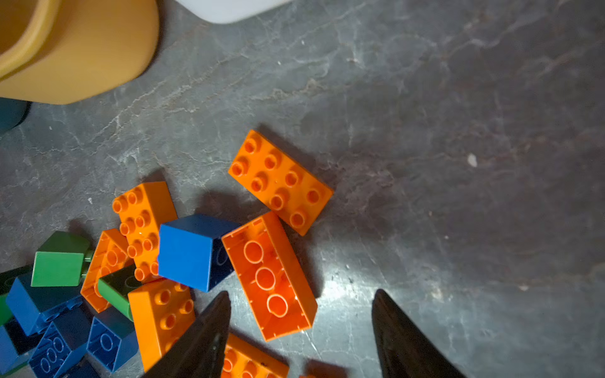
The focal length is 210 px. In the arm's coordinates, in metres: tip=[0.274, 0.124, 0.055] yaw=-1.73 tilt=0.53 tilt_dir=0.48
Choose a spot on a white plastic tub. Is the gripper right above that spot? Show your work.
White plastic tub: at (217, 16)
Spot straight below the gripper: (319, 263)
Offset right in the image ~ -0.058 m
Offset up in the image ~ 0.143 m
Image right, in the arm's axes = (cos(yaw), sin(yaw)) = (cos(-1.73), sin(-1.73)) = (-0.159, -0.987)
Image up, in the arm's axes = (-sin(yaw), cos(yaw)) = (0.987, -0.159)
Move = offset right * image right + offset up * image up = -0.058 * (-0.159, -0.987) + 0.143 * (0.987, -0.159) = (0.150, 0.035) m
Target = tip + move = (0.274, 0.124) + (0.150, 0.035) = (0.424, 0.159) m
Length of the move = sqrt(0.150**2 + 0.035**2) = 0.154 m
Lined up (within 0.02 m)? 0.154 >= 0.02, so no
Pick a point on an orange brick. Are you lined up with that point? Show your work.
Orange brick: at (278, 292)
Spot straight below the gripper: (319, 263)
Offset right in the image ~ -0.021 m
Offset up in the image ~ -0.014 m
Image right, in the arm's axes = (cos(yaw), sin(yaw)) = (cos(-1.73), sin(-1.73)) = (-0.159, -0.987)
Image up, in the arm's axes = (-sin(yaw), cos(yaw)) = (0.987, -0.159)
Move = offset right * image right + offset up * image up = -0.021 * (-0.159, -0.987) + (-0.014) * (0.987, -0.159) = (-0.010, 0.023) m
Target = tip + move = (0.274, 0.124) + (-0.010, 0.023) = (0.264, 0.147) m
Length of the move = sqrt((-0.010)**2 + 0.023**2) = 0.025 m
Lined up (within 0.02 m)? 0.025 >= 0.02, so no
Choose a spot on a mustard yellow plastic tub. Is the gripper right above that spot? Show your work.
Mustard yellow plastic tub: at (76, 48)
Spot straight below the gripper: (319, 263)
Offset right in the image ~ -0.122 m
Offset up in the image ~ 0.118 m
Image right, in the arm's axes = (cos(yaw), sin(yaw)) = (cos(-1.73), sin(-1.73)) = (-0.159, -0.987)
Image up, in the arm's axes = (-sin(yaw), cos(yaw)) = (0.987, -0.159)
Move = offset right * image right + offset up * image up = -0.122 * (-0.159, -0.987) + 0.118 * (0.987, -0.159) = (0.136, 0.102) m
Target = tip + move = (0.274, 0.124) + (0.136, 0.102) = (0.410, 0.226) m
Length of the move = sqrt(0.136**2 + 0.102**2) = 0.170 m
Lined up (within 0.02 m)? 0.170 >= 0.02, so no
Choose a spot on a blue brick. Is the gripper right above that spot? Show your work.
Blue brick: at (112, 347)
Spot straight below the gripper: (319, 263)
Offset right in the image ~ -0.158 m
Offset up in the image ~ -0.073 m
Image right, in the arm's axes = (cos(yaw), sin(yaw)) = (cos(-1.73), sin(-1.73)) = (-0.159, -0.987)
Image up, in the arm's axes = (-sin(yaw), cos(yaw)) = (0.987, -0.159)
Move = offset right * image right + offset up * image up = -0.158 * (-0.159, -0.987) + (-0.073) * (0.987, -0.159) = (-0.047, 0.168) m
Target = tip + move = (0.274, 0.124) + (-0.047, 0.168) = (0.227, 0.292) m
Length of the move = sqrt((-0.047)**2 + 0.168**2) = 0.174 m
Lined up (within 0.02 m)? 0.174 >= 0.02, so no
